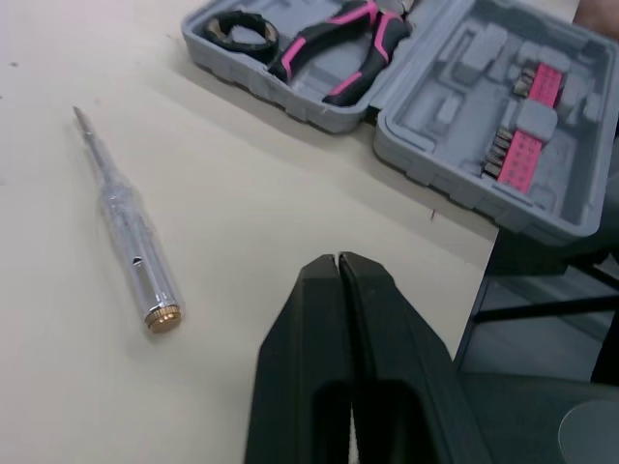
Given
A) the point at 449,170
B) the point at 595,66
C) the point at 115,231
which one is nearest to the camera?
the point at 115,231

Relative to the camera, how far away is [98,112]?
201 millimetres

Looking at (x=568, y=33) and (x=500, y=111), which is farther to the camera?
(x=568, y=33)

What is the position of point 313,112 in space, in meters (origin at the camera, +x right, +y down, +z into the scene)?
(0.003, -0.066, 0.204)

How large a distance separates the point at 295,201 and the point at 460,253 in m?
0.085

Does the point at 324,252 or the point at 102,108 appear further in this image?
the point at 102,108

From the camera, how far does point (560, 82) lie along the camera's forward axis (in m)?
0.247

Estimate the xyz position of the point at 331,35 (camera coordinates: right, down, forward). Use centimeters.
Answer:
(1.5, -12.5, 23.6)

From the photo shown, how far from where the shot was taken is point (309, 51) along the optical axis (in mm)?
226

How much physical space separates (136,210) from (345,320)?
5.41 inches

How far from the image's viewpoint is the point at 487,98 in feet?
0.777

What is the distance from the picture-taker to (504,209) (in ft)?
0.597

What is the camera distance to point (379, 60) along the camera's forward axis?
228 millimetres

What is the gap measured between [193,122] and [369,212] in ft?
0.351

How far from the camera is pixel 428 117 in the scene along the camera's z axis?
0.220m

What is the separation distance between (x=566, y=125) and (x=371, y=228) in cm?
15.0

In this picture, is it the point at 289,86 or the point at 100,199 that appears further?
the point at 289,86

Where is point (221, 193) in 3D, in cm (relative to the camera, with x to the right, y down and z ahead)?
(-4.2, -2.0, 18.5)

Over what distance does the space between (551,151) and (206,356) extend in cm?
22.0

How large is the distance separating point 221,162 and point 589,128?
0.725 feet

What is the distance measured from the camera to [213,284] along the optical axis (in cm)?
16.1

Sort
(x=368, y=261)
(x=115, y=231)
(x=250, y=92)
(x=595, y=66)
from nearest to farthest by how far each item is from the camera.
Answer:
1. (x=368, y=261)
2. (x=115, y=231)
3. (x=250, y=92)
4. (x=595, y=66)

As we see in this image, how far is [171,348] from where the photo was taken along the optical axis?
5.71 inches
